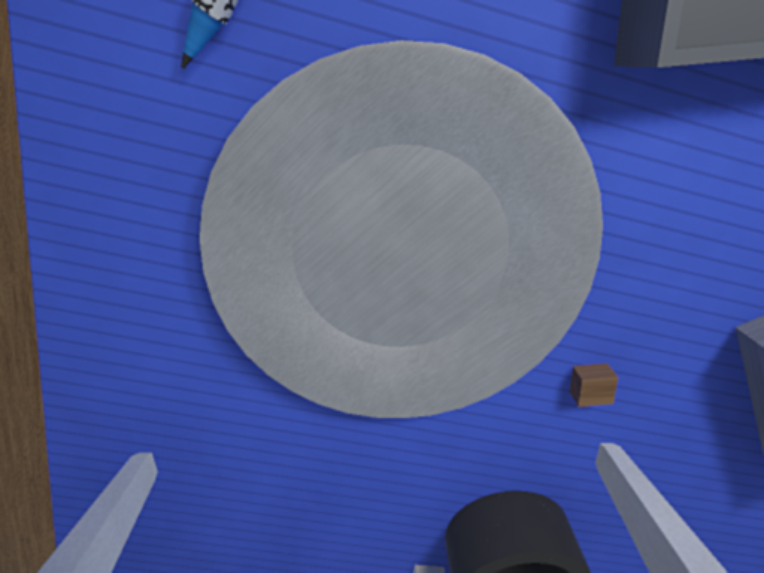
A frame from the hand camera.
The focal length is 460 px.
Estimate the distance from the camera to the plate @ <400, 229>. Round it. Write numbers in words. twenty-four centimetres
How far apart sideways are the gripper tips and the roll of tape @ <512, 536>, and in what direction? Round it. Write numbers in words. right by nine centimetres
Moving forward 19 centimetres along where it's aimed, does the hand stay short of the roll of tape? no
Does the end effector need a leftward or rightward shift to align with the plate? right
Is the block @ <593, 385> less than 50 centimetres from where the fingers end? yes
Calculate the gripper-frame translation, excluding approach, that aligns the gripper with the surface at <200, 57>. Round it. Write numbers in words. left by eight centimetres, up by nine centimetres
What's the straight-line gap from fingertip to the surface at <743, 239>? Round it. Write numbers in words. twenty-six centimetres
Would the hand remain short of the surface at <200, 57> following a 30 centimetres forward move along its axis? no
